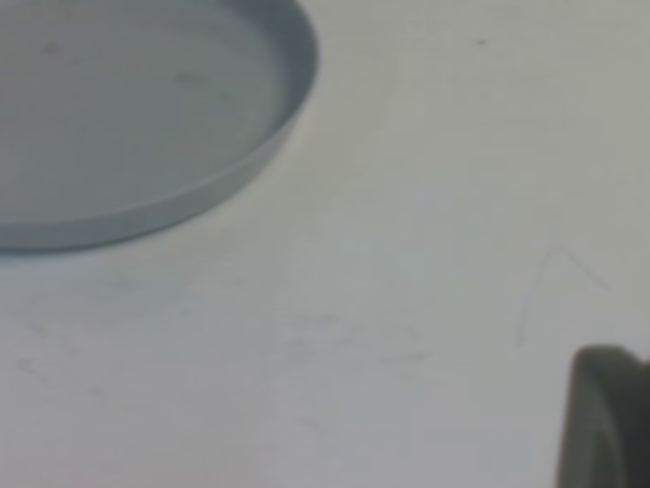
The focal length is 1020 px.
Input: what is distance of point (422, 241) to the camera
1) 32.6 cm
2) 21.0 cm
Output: 1
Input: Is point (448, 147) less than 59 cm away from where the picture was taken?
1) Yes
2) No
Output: 1
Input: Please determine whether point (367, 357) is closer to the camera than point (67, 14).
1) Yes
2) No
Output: 1
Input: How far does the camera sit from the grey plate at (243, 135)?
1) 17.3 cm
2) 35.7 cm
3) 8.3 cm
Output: 2
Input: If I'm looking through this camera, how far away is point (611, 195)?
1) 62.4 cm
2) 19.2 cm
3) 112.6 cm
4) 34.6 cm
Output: 4
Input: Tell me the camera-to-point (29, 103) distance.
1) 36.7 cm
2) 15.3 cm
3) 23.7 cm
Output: 1
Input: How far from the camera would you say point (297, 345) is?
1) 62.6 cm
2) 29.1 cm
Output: 2
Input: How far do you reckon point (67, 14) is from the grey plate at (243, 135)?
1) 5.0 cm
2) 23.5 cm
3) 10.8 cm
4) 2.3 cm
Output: 3
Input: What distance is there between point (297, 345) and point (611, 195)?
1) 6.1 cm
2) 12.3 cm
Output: 2
